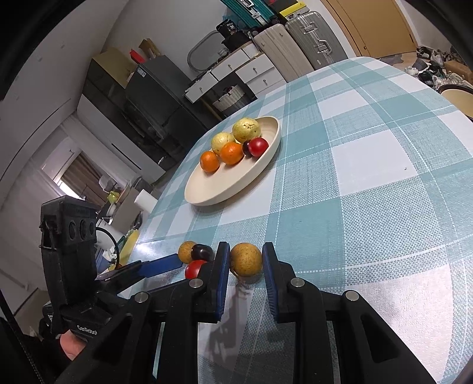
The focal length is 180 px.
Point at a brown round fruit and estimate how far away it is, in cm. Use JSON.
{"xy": [246, 259], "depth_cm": 11.2}
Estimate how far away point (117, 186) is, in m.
3.254
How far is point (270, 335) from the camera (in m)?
0.104
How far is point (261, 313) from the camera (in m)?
0.120
